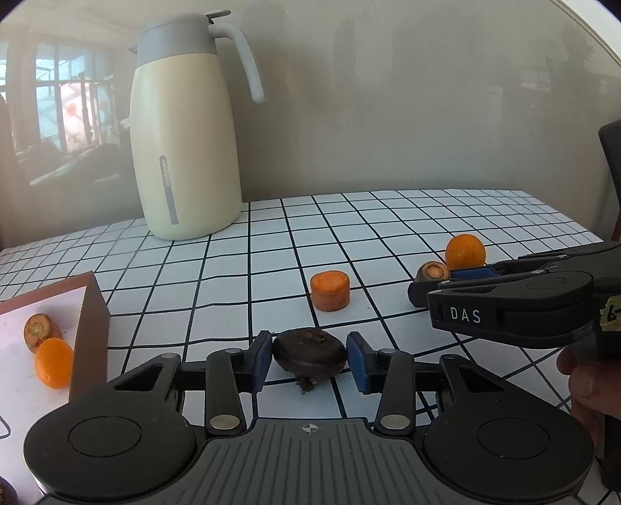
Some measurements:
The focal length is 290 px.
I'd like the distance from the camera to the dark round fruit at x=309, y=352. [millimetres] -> It's about 140 millimetres away.
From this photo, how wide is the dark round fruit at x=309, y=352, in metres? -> Best guess: 0.034 metres.
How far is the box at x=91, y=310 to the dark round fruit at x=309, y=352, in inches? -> It comes to 6.2 inches.
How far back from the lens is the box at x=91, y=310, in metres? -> The camera is 0.161 metres from the box at x=91, y=310.
